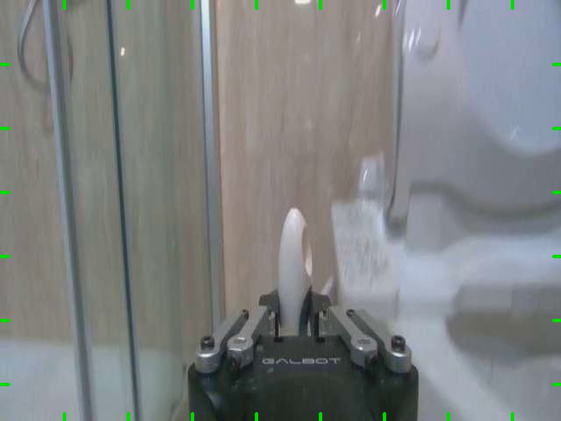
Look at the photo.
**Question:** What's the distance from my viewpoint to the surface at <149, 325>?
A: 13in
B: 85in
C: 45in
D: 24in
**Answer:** D

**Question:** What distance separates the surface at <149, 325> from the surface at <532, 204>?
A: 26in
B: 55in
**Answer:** A

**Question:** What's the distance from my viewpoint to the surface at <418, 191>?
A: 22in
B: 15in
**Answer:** B

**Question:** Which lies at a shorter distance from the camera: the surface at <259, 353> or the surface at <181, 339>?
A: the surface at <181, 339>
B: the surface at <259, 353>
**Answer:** B

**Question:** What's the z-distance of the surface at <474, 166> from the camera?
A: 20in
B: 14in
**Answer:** B

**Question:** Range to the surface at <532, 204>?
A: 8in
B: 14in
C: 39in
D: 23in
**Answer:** B

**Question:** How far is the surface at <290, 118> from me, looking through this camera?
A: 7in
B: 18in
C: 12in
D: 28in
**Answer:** D

